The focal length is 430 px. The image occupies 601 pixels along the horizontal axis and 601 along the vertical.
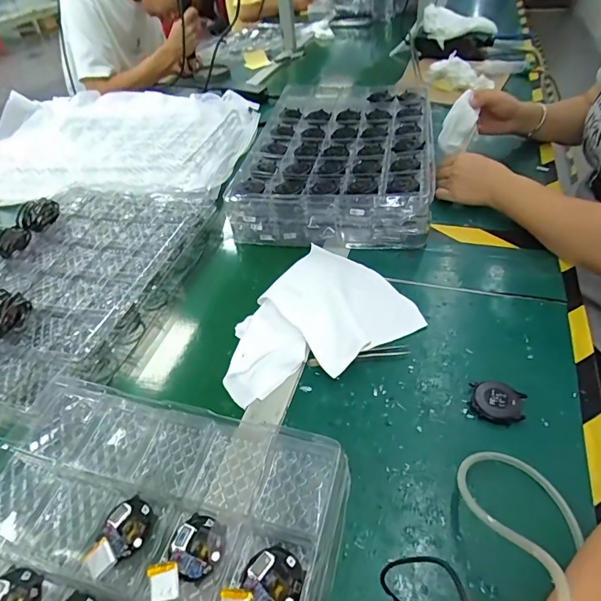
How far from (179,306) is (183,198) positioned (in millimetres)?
193

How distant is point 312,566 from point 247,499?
70mm

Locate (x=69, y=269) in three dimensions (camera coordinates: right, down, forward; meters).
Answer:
(-0.339, -0.046, 0.625)

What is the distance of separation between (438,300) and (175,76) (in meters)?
1.195

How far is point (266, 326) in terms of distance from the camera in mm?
511

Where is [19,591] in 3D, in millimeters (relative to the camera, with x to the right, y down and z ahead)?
(-207, 214, 314)

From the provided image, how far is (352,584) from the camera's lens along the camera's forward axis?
1.080 ft

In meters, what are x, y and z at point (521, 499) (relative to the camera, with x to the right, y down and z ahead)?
(0.187, 0.168, 0.361)

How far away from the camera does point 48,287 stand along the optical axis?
1.960ft

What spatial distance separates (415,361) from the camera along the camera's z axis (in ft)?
1.572

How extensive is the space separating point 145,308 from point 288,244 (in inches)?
9.12

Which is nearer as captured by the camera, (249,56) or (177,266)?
(177,266)

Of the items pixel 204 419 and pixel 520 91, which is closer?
pixel 204 419

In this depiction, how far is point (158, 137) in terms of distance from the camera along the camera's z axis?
0.916m

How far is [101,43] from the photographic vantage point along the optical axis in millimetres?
1189

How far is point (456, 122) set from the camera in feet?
2.438

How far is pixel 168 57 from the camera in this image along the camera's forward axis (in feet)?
4.141

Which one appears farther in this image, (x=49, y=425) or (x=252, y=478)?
(x=49, y=425)

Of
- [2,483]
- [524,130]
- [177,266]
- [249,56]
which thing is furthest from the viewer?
[249,56]

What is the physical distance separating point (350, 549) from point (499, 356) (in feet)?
0.860

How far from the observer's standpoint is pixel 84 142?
0.918 metres

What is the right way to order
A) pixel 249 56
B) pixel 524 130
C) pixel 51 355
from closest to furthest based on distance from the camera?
pixel 51 355 < pixel 524 130 < pixel 249 56

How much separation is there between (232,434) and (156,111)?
89.5 centimetres
